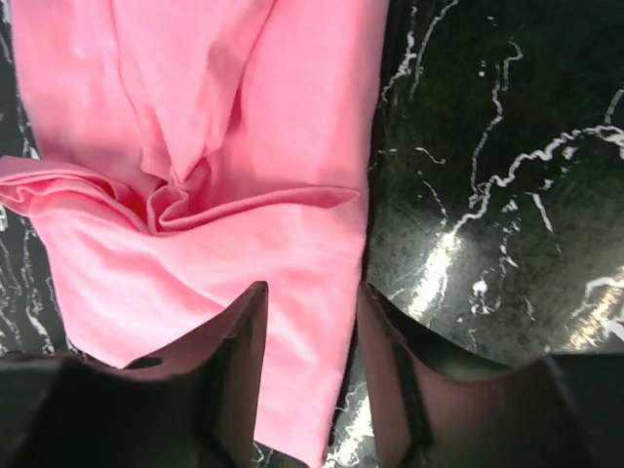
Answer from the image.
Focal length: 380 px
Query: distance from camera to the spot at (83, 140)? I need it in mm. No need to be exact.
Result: 236
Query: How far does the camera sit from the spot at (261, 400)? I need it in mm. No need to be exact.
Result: 244
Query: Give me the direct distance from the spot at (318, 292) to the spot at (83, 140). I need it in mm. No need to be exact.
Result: 174
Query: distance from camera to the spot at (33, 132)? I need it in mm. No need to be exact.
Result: 247
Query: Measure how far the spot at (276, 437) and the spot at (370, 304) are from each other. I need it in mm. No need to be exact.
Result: 188
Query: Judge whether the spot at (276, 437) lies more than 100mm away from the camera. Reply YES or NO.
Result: YES
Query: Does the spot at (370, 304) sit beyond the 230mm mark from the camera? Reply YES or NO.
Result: NO
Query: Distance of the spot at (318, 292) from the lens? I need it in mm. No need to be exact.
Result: 206
